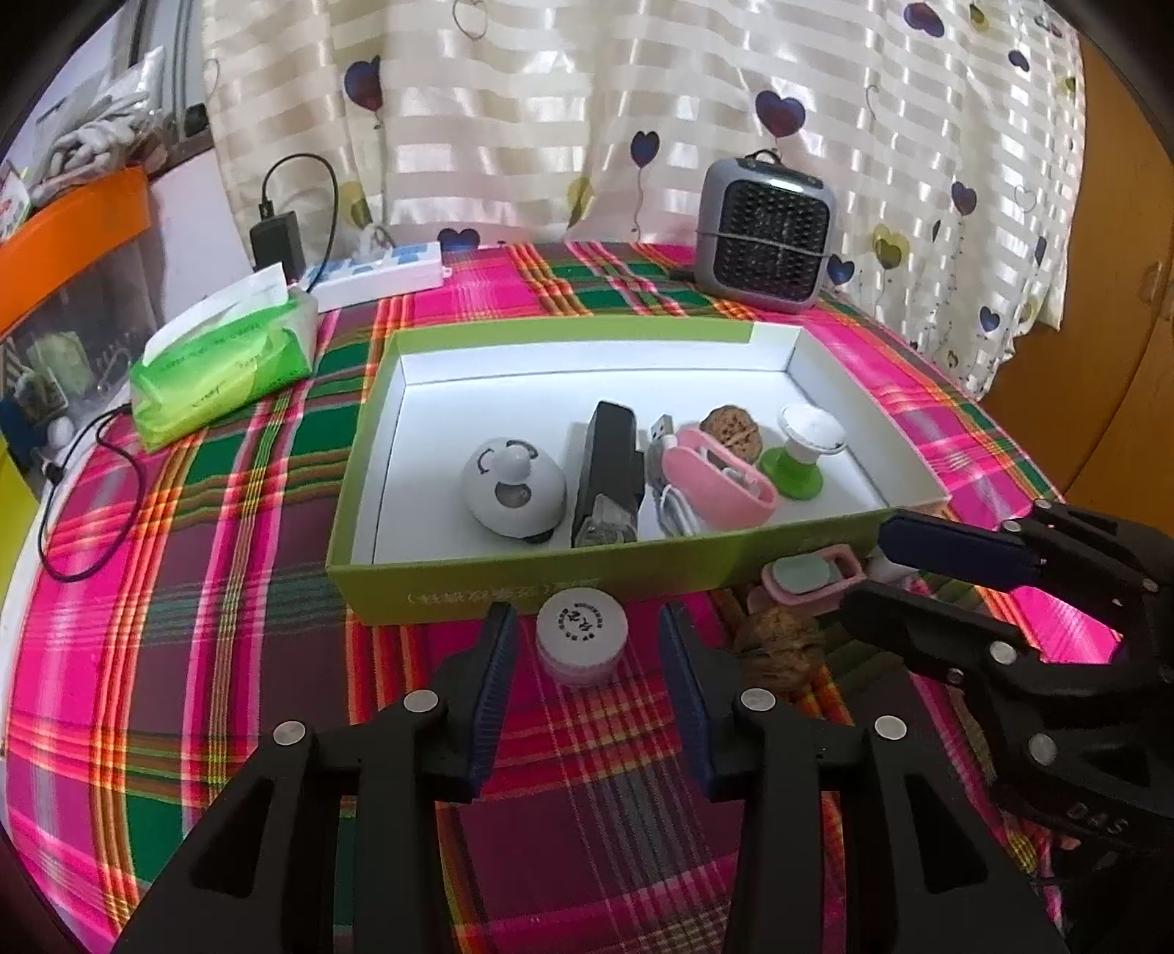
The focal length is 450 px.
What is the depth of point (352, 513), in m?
0.14
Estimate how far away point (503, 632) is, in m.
0.10
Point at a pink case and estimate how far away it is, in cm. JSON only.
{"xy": [808, 577], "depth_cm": 13.7}
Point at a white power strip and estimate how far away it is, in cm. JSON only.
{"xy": [382, 272], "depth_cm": 31.5}
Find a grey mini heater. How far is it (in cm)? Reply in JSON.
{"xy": [767, 235], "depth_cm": 30.5}
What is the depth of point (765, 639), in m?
0.12
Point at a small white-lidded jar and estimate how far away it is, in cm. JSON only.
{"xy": [582, 635], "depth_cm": 12.4}
